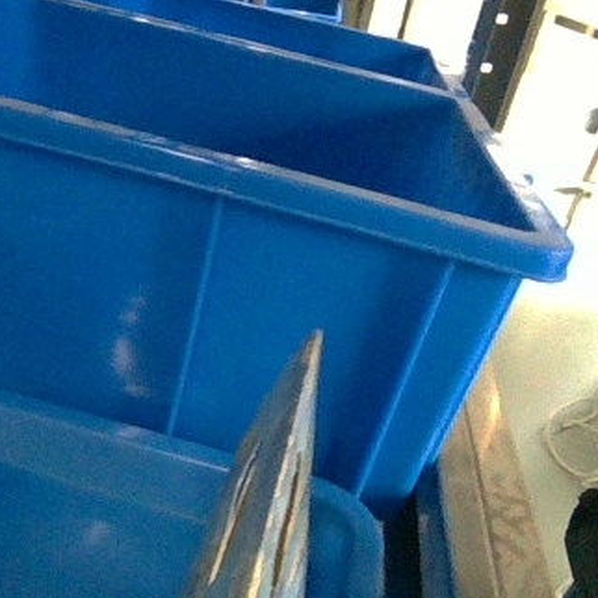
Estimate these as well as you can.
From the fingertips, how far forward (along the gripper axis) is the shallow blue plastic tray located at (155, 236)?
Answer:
It's 22.8 centimeters.
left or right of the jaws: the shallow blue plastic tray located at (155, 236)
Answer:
Left, judging by the image.
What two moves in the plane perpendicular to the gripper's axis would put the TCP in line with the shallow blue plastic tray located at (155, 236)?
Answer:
You'd move 3.1 centimeters left and 6.0 centimeters down.
